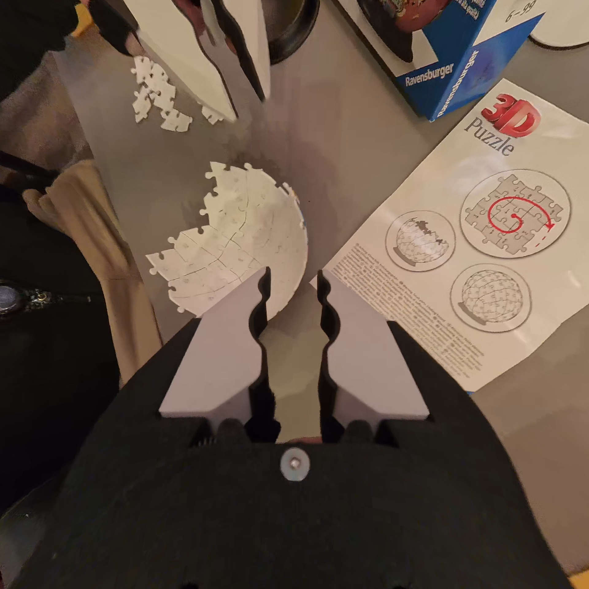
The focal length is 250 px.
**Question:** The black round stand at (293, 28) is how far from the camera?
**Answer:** Depth: 23 centimeters.

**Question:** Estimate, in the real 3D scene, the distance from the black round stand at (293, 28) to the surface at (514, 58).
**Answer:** Looks like 19 centimeters.

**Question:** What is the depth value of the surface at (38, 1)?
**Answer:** 19 centimeters or so.

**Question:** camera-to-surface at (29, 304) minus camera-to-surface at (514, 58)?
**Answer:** Around 7 centimeters, I think.

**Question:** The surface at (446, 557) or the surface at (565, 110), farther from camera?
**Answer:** The surface at (565, 110) is further away.

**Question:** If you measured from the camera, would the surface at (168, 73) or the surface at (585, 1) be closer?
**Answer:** The surface at (168, 73) is in front.

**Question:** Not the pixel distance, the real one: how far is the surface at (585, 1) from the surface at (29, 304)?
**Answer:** ~51 centimeters

